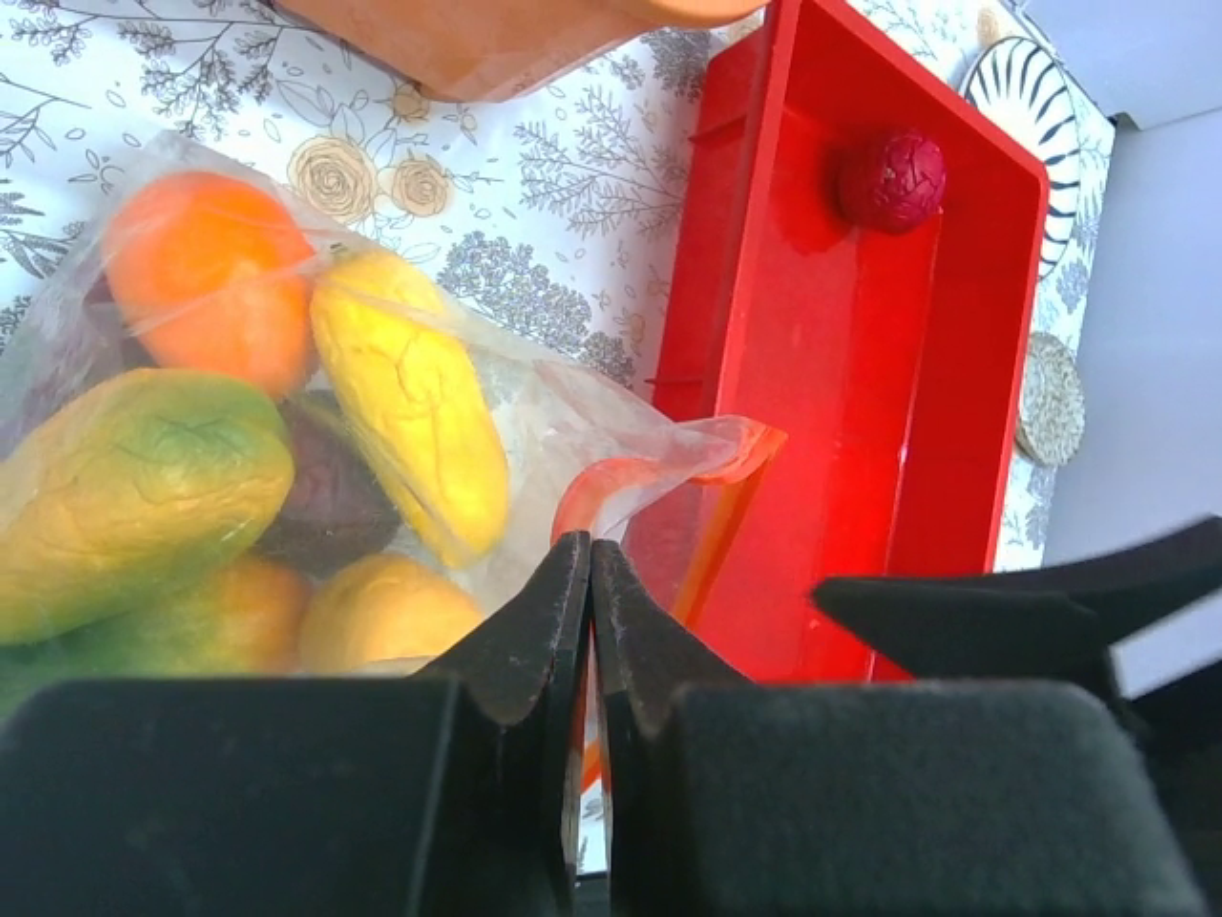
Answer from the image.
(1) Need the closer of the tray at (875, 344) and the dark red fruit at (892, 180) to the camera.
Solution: The dark red fruit
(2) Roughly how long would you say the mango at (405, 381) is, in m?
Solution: 0.115 metres
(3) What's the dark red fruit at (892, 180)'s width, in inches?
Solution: 2.5 inches
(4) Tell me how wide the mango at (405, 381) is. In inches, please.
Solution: 1.8 inches
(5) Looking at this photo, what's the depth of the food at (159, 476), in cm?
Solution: 20.6 centimetres
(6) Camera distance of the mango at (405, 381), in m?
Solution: 0.258 metres
